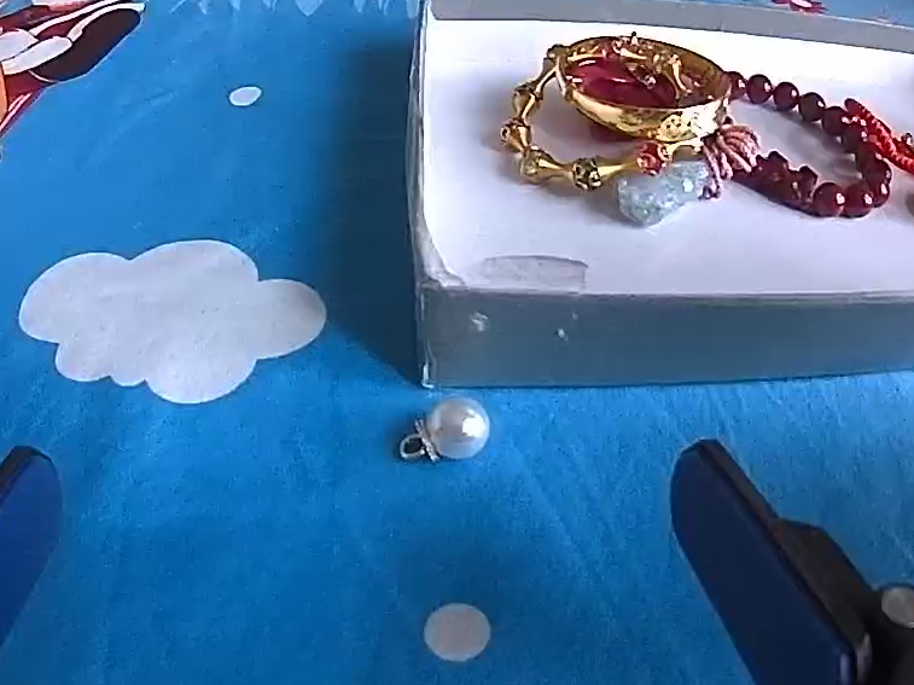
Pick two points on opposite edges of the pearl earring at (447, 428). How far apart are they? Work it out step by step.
Real size ≈ 1.7 cm
Opposite edges: (411, 431), (491, 425)
Size in pixels = √((491 - 411)² + (431 - 425)²) = 80 px
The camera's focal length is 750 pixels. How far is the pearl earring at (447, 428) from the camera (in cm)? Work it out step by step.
Depth = focal length · real size / size in pixels = 750 · 1.7 / 80 = 15.9 cm
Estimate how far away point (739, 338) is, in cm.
15.7
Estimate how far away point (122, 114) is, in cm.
28.6
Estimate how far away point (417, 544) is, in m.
0.145
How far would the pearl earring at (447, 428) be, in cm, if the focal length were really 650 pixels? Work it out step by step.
Depth = focal length · real size / size in pixels = 650 · 1.7 / 80 = 13.8 cm
